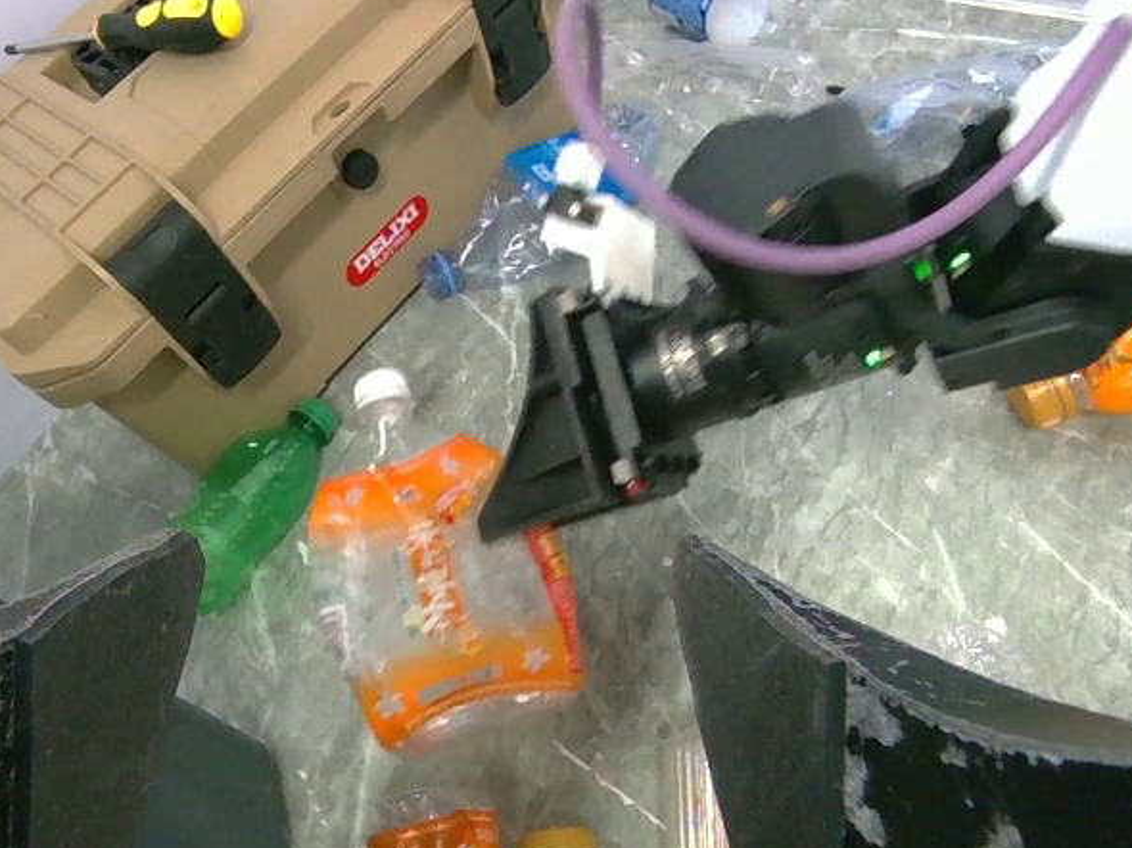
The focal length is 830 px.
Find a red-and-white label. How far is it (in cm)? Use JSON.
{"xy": [411, 215], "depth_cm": 56.3}
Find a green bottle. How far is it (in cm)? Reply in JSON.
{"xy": [258, 488], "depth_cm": 52.2}
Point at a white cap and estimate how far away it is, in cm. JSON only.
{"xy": [382, 386], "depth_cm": 44.4}
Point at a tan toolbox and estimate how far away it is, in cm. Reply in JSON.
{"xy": [167, 213], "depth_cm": 42.0}
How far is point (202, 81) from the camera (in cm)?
44.7
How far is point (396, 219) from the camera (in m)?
0.555
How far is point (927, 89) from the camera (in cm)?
54.6
